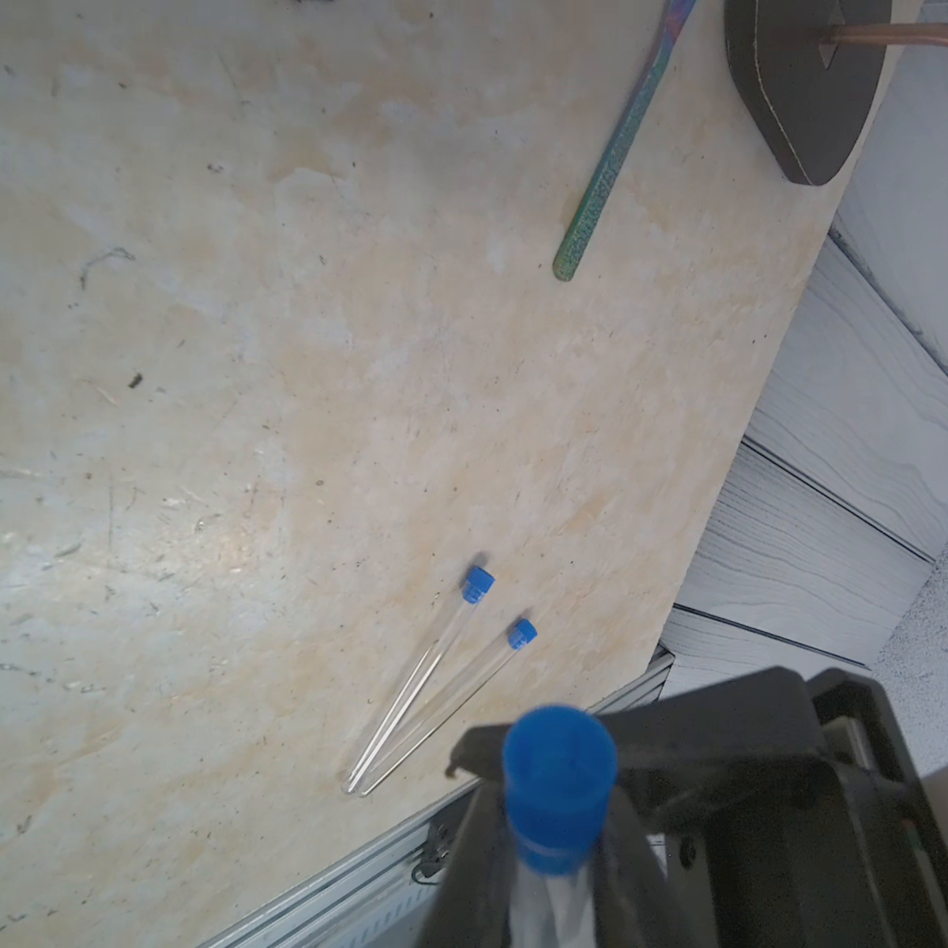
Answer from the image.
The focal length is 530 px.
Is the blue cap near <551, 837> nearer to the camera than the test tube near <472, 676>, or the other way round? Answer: blue cap
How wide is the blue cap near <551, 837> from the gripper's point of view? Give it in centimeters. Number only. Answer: 1.4
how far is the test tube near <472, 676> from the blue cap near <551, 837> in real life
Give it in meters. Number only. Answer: 0.345
